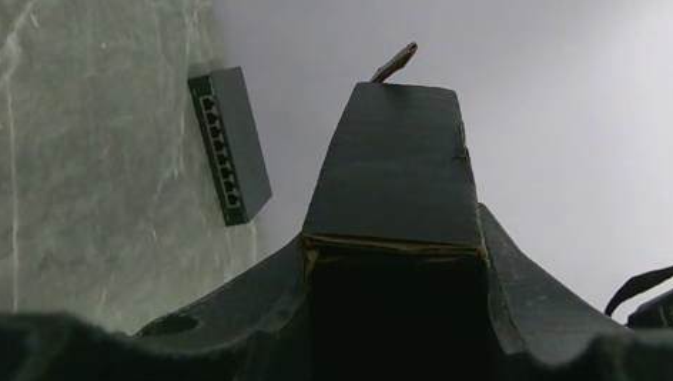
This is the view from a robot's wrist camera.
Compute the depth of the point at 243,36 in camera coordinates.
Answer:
80.6 cm.
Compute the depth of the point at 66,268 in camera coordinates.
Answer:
42.1 cm.
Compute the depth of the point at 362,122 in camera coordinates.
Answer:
14.2 cm.
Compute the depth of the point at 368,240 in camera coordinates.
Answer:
9.9 cm.
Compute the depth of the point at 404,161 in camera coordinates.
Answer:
12.3 cm.
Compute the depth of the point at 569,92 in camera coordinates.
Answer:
76.5 cm.
